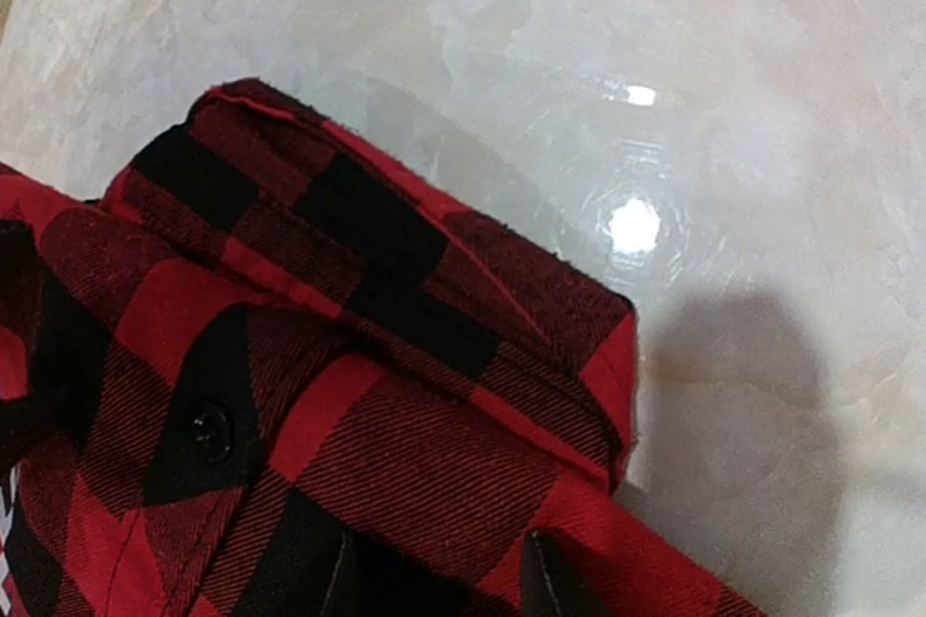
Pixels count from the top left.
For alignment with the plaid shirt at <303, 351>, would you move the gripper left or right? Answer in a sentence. To line up with the plaid shirt at <303, 351>, the gripper must shift left.
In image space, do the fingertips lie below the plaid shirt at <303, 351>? Yes.
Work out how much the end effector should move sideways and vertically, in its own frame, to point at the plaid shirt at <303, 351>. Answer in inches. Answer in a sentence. To center the plaid shirt at <303, 351> on the tool axis, the gripper moves 1.0 inches left and 1.1 inches up.
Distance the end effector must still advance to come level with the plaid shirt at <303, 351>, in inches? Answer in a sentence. The forward distance from the fingertips along the gripper's pointing direction to the plaid shirt at <303, 351> is 1.1 inches.
